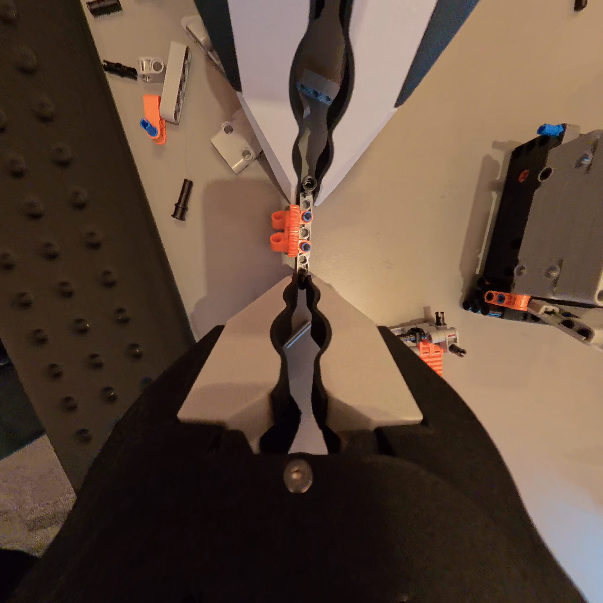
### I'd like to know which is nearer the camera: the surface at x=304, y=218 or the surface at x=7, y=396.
the surface at x=304, y=218

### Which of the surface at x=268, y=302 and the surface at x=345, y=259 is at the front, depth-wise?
the surface at x=268, y=302

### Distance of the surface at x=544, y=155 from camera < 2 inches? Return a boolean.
false

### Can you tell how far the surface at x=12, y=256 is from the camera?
~5 inches

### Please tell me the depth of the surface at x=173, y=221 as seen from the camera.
~6 inches

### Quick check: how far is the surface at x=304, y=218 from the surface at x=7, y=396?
~14 inches

